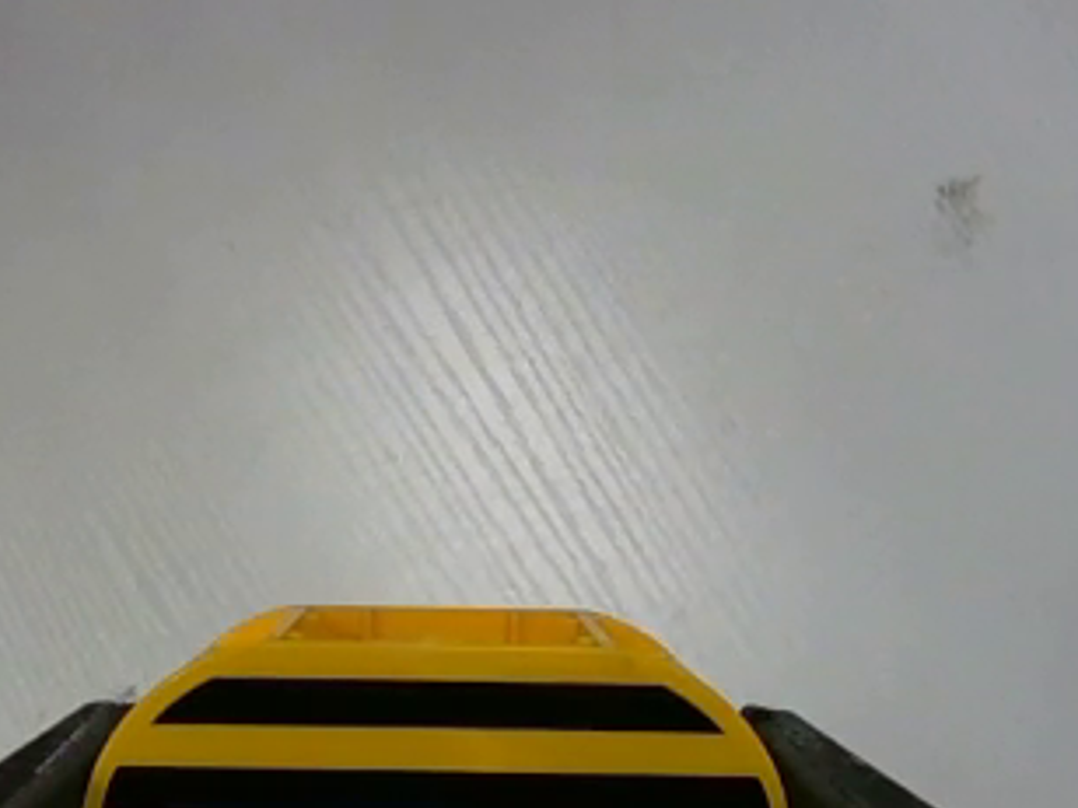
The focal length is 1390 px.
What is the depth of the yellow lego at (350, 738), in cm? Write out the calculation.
Actual span ~ 5.6 cm
Edge pixels: (120, 730), (764, 755)
Span in the image = sqrt((764 - 120)**2 + (755 - 730)**2) = 644 px
Depth = focal length * actual span / span in the image = 1390 * 5.6 / 644 = 12.1 cm
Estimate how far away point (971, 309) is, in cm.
34.9
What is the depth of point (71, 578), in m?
0.324
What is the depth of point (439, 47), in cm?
36.3
